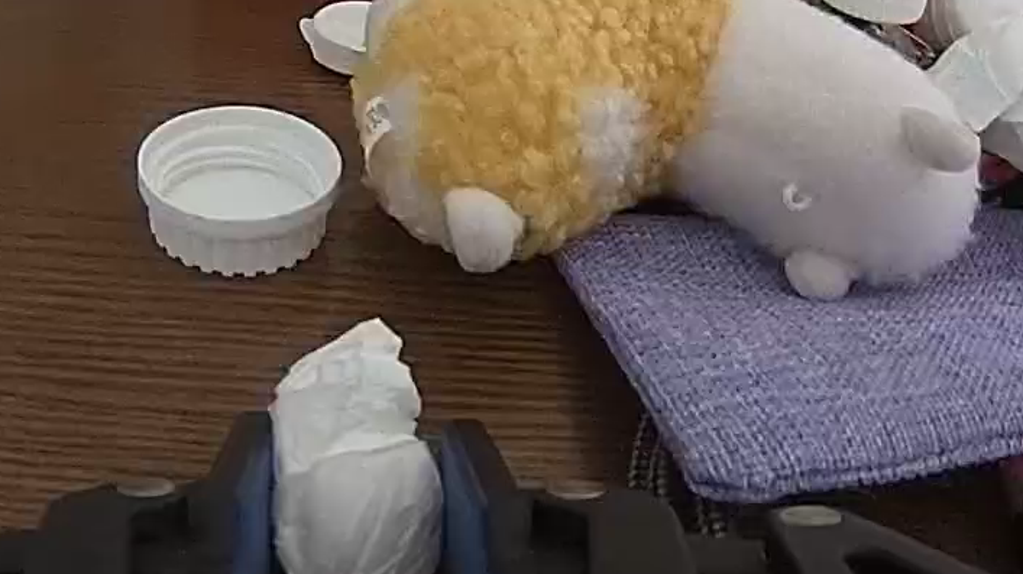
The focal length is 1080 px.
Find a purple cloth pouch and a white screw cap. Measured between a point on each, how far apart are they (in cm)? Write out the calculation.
Purple cloth pouch: at (850, 352), depth ≈ 17.7 cm
White screw cap: at (238, 187), depth ≈ 21.4 cm
Difference across the image ≈ 11.6 cm
Depth difference = 21.4 − 17.7 = 3.7 cm
Distance = √(difference across the image² + depth difference²) = √(11.6² + 3.7²) = 12.2 cm
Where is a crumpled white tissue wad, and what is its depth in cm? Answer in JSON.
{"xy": [350, 477], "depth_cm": 13.1}
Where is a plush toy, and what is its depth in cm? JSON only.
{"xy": [661, 120], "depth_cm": 21.4}
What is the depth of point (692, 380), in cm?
17.0
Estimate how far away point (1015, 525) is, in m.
0.169
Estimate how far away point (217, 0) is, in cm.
31.7
